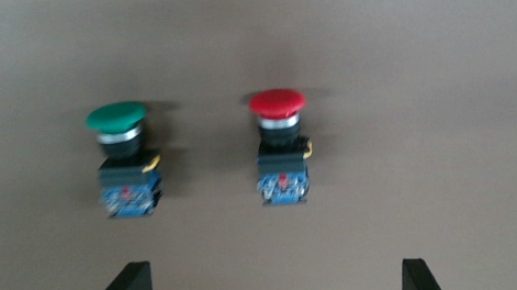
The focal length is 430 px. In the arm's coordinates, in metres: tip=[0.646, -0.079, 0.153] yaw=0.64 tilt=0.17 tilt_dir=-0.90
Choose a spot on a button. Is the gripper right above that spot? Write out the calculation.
Button: at (279, 135)
Going straight down, the gripper lands at: (286, 140)
Gap right in the image: about -0.005 m
Gap up in the image: about 0.004 m
Image right, in the arm's axes = (cos(yaw), sin(yaw)) = (cos(0.64), sin(0.64)) = (0.802, 0.597)
Image up, in the arm's axes = (-sin(yaw), cos(yaw)) = (-0.597, 0.802)
Move = gap right * image right + gap up * image up = -0.005 * (0.802, 0.597) + 0.004 * (-0.597, 0.802) = (-0.006, 0.000) m
Target = tip + move = (0.646, -0.079) + (-0.006, 0.000) = (0.640, -0.079) m
Distance to move = sqrt((-0.006)^2 + 0.000^2) = 0.006 m
Lined up (within 0.02 m)? 0.006 < 0.02, so yes
